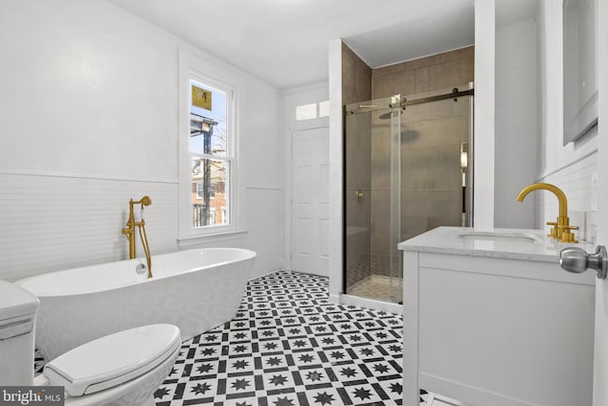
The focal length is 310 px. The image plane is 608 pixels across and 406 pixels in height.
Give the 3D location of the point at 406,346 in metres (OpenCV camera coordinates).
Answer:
(0.44, 0.62, 1.34)

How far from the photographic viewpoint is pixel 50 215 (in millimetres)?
2312

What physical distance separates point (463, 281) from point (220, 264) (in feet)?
6.33

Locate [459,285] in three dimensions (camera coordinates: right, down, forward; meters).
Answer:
(0.61, 0.33, 1.22)

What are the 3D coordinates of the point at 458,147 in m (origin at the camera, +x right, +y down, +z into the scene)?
(1.39, -0.50, 2.80)

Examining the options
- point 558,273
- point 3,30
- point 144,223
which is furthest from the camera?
point 144,223

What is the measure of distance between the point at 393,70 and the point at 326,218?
6.92ft

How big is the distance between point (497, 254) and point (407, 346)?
54 cm

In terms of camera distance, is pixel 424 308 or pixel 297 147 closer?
pixel 424 308

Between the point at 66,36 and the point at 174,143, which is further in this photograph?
the point at 174,143

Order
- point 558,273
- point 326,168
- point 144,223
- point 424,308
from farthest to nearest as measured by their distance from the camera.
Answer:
1. point 326,168
2. point 144,223
3. point 424,308
4. point 558,273

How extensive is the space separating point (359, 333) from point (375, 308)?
62 cm

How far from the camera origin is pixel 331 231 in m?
3.37

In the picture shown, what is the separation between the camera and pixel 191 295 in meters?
2.40

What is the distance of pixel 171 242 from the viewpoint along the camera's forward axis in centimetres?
318

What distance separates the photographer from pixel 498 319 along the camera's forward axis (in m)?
1.14

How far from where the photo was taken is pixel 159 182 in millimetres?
3059

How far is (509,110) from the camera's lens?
9.94ft

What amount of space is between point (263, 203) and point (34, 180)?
8.53 ft

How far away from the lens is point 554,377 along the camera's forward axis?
104 cm

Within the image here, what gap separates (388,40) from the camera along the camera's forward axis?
3.34 meters

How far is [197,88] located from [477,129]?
2.93 metres
